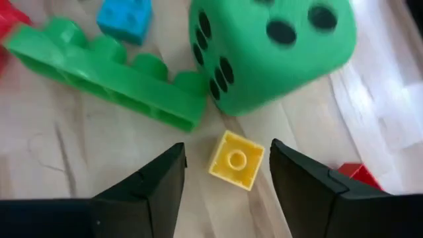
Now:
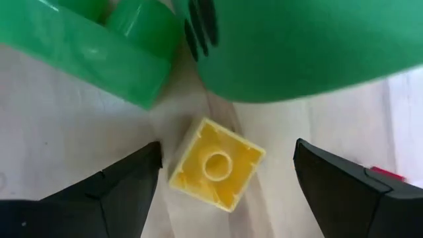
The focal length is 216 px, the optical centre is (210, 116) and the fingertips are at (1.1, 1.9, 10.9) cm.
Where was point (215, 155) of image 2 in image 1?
[235, 153]
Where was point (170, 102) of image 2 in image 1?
[202, 129]
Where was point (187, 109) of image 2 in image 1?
[213, 133]
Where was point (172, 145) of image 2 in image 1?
[205, 156]
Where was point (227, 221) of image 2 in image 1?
[248, 209]
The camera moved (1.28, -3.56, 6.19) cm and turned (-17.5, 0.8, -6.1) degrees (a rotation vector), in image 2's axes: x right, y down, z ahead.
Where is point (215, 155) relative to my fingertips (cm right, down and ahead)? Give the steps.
In image 1: (235, 153)
Lens distortion: small
Without the rotation = (235, 153) rotated by (17.5, -0.8, 6.1) degrees = (231, 89)
Disparity in y = 89 - 155 = -66 px
Pixels from centre = 89 - 116 = -27 px
Depth = (focal length * move down - pixels from centre * move ahead) / disparity = (216 * (-3.56) - (-27) * 6.19) / (-66) = (-768.96 - (-167.13)) / (-66) = -601.83 / (-66) = 9.1 cm
Right of the camera = (x - centre x) * depth / focal length = (215 - 210) * 9.1 / 216 = 0.2 cm
Down from the camera = (y - centre y) * depth / focal length = (155 - 116) * 9.1 / 216 = 1.6 cm
From the fingertips = (right, down, depth) - fingertips = (0.2, 1.6, 9.1) - (1.1, 1.9, 10.9) = (-0.9, -0.3, -1.8) cm
Between the fingers? yes
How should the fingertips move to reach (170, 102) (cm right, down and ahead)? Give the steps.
In image 1: (202, 129)
Lens distortion: small
Without the rotation = (202, 129) rotated by (17.5, -0.8, 6.1) degrees = (201, 61)
Disparity in y = 61 - 102 = -41 px
Pixels from centre = 61 - 116 = -55 px
Depth = (focal length * move down - pixels from centre * move ahead) / disparity = (216 * (-3.56) - (-55) * 6.19) / (-41) = (-768.96 - (-340.45)) / (-41) = -428.51 / (-41) = 10.5 cm
Right of the camera = (x - centre x) * depth / focal length = (170 - 210) * 10.5 / 216 = -1.9 cm
Down from the camera = (y - centre y) * depth / focal length = (102 - 116) * 10.5 / 216 = -0.7 cm
From the fingertips = (right, down, depth) - fingertips = (-1.9, -0.7, 10.5) - (1.1, 1.9, 10.9) = (-3.0, -2.6, -0.4) cm
Between the fingers? no
